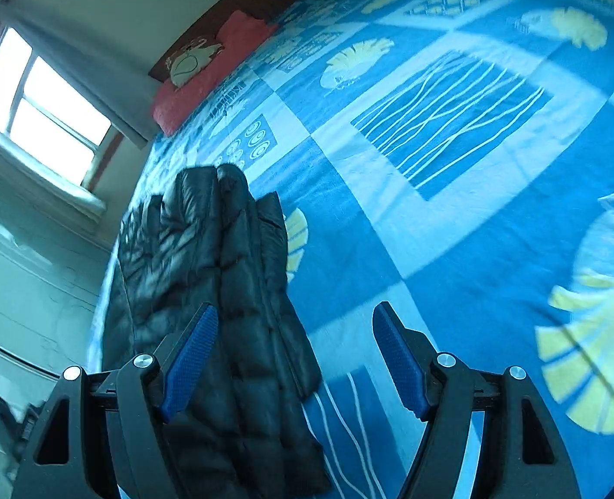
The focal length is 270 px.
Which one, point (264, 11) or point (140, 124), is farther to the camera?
point (140, 124)

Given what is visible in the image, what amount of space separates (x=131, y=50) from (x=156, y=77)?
0.958 ft

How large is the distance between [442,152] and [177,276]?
0.209m

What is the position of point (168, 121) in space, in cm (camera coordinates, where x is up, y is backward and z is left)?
(67.1, -115.6, 72.7)

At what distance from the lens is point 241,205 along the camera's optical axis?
0.636ft

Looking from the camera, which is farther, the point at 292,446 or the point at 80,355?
the point at 80,355

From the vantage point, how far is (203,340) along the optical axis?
3.82 inches

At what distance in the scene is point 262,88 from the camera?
50.9 centimetres

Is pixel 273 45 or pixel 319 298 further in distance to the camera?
pixel 273 45

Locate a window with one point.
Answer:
(36,89)

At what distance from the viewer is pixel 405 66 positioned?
24.6cm

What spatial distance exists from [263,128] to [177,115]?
1.032m

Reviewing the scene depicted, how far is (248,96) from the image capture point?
0.560 m

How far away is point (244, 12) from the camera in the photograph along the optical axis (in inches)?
40.25

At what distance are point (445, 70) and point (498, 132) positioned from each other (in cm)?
11.2

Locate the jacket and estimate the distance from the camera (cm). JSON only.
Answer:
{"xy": [218, 255], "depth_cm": 16.9}

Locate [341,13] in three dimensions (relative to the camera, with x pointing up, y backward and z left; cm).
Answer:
(64.6, -51.8, -10.5)

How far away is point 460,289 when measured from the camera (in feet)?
0.440

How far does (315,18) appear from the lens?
25.74 inches
